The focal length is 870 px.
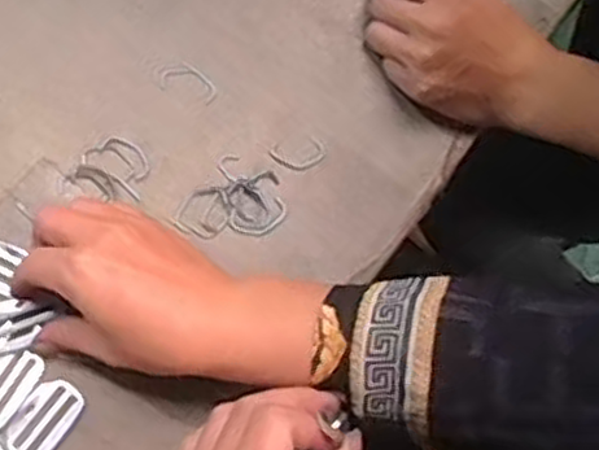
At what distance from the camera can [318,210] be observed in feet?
1.663

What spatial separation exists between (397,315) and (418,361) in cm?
2.2

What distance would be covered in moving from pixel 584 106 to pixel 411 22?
104 mm

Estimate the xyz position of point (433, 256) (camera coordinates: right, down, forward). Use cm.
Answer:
(13.8, 3.2, 93.2)

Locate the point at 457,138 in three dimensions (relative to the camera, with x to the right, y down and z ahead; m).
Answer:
(0.093, -0.052, 0.530)

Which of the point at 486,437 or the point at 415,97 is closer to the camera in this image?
the point at 486,437

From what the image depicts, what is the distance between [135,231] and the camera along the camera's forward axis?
0.425m

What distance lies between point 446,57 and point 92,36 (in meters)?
0.208

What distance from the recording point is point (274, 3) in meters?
0.534

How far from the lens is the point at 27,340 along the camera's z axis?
18.18 inches

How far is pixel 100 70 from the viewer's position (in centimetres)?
50.7

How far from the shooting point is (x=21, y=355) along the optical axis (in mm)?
461

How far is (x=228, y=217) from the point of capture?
1.634ft

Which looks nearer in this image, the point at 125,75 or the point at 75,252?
the point at 75,252

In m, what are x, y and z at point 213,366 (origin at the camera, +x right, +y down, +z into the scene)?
(-0.041, 0.066, 0.409)

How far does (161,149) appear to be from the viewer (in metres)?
0.502

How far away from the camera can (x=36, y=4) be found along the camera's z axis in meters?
0.511

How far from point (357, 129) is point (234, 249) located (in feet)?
0.341

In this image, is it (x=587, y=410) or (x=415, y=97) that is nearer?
(x=587, y=410)

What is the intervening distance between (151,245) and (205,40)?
0.158m

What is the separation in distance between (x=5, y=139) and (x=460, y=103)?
264mm
